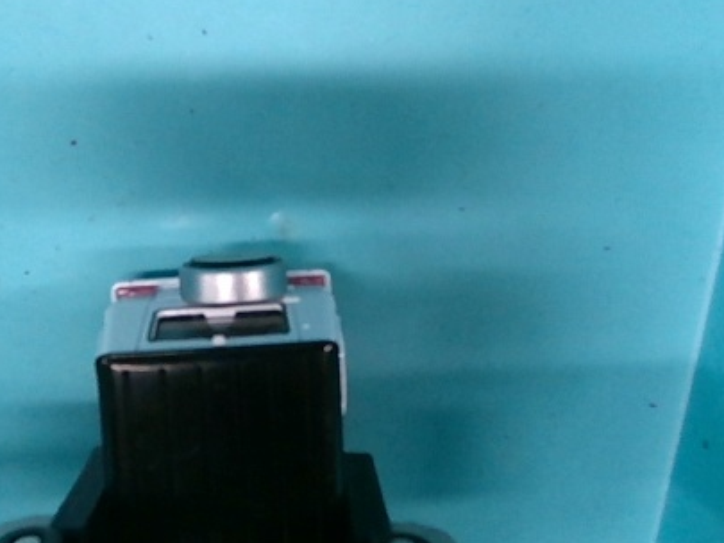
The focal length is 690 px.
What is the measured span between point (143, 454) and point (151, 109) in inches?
3.07

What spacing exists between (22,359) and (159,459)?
0.071 metres

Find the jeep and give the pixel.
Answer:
(222, 334)

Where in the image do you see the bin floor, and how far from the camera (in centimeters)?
(512, 165), 17.3 centimeters

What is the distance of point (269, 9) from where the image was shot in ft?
0.494

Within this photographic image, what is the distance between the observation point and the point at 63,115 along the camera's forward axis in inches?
5.96

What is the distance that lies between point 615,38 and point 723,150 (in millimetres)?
41

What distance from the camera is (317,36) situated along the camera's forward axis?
6.08 inches

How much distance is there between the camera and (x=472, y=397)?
19.5 centimetres

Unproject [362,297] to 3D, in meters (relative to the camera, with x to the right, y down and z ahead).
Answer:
(0.000, 0.006, 0.180)

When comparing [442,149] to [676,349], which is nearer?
[442,149]

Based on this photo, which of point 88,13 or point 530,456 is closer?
point 88,13

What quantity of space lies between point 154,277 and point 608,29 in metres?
0.123

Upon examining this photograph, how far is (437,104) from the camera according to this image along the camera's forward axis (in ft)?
0.540

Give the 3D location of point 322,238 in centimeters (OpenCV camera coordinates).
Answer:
(-1.0, -0.8, 17.2)

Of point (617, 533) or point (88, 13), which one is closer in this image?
point (88, 13)

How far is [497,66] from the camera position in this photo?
16.4 centimetres

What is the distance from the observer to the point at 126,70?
150 mm

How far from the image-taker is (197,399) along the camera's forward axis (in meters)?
0.121
